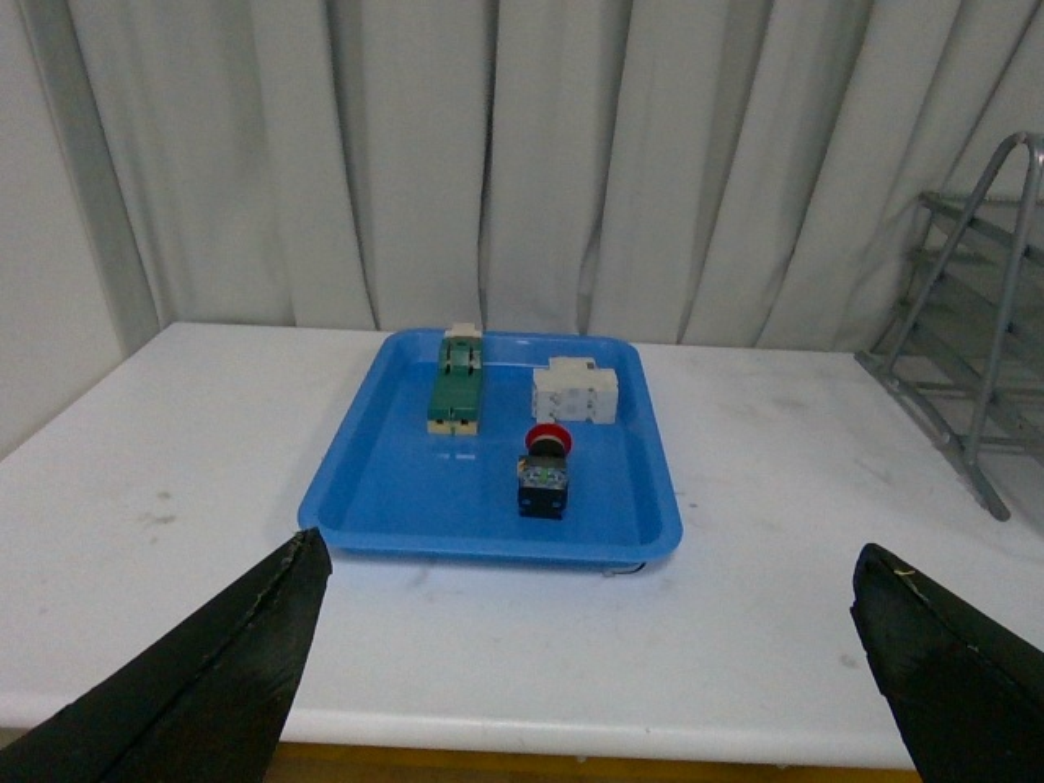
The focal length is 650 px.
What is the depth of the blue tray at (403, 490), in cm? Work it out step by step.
Actual span ≈ 26.1 cm
Edges: (334, 437), (663, 456)
Span in the image = √((663 − 334)² + (456 − 437)²) = 330 px
Distance = focal length × actual span / span in the image = 650 × 26.1 / 330 = 51.4 cm
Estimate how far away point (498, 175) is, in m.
0.628
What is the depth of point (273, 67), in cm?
58.1
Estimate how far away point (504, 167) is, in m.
0.623
